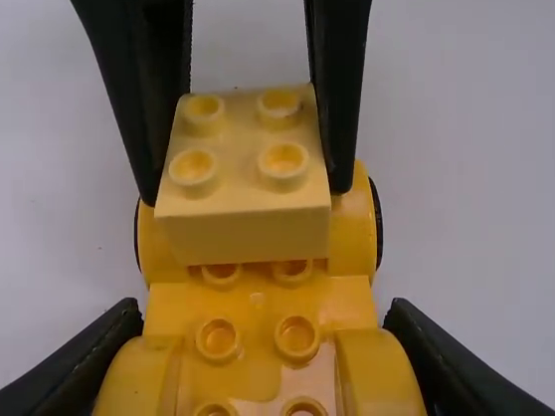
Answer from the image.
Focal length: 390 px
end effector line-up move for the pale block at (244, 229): 0.3 cm left, 3.0 cm up.
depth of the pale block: 7.7 cm.
